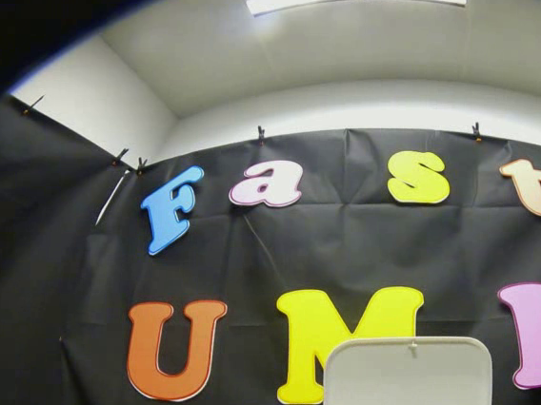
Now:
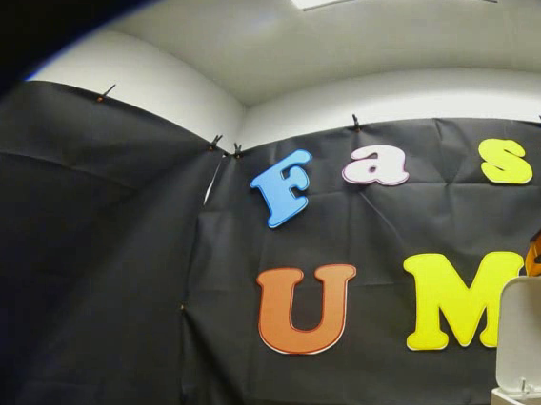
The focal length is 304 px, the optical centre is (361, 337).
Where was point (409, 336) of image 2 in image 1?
[280, 387]
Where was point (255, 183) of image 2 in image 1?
[145, 203]
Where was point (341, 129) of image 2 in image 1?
[244, 143]
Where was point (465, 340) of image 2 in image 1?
hidden
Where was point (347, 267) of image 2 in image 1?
[217, 304]
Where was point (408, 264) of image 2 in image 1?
[282, 302]
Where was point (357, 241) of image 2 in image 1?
[233, 272]
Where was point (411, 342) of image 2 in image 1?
[282, 395]
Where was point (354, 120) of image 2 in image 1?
[260, 132]
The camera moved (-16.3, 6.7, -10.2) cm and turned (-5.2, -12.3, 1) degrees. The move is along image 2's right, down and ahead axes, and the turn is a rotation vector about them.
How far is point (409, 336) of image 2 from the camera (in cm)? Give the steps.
Same point in image 1: (280, 387)
Lens distortion: too large to triangulate
Depth ≈ 77.8 cm
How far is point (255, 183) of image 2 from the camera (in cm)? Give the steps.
Same point in image 1: (145, 203)
Lens distortion: too large to triangulate
Depth ≈ 88.2 cm
